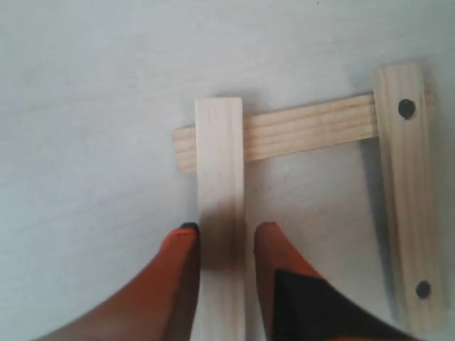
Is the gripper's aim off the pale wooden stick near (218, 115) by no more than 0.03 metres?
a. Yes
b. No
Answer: b
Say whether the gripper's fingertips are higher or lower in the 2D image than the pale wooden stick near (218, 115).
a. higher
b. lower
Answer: b
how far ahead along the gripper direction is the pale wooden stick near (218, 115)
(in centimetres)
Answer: 1.6 centimetres
